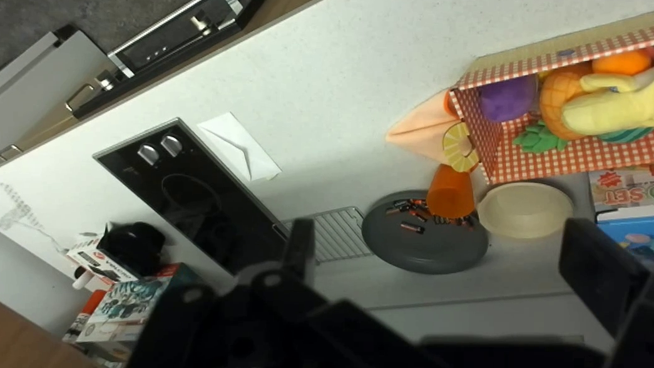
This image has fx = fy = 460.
1. Where along the depth axis is pixel (518, 55), counting from the camera? Use a full sentence.
Pixel (518, 55) lies at roughly 59.1 centimeters from the camera.
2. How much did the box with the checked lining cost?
I can't tell what it cost from the photo.
3. In this photo, does the spot located at (0, 338) lie less than 60 centimeters from the point the shot was taken from? (Y/N)
Y
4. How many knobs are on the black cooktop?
Two knobs.
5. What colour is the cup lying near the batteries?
The cup is orange.
6. At what distance from the camera does pixel (578, 258) appear? Use a full sentence.
The camera's distance to pixel (578, 258) comes out to 14.5 centimeters.
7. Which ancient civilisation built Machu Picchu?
The Inca.
8. Which one's further back, pixel (587, 106) or pixel (137, 100)? Use a full sentence.
When pixel (587, 106) and pixel (137, 100) are compared by camera distance, the farther is pixel (137, 100).
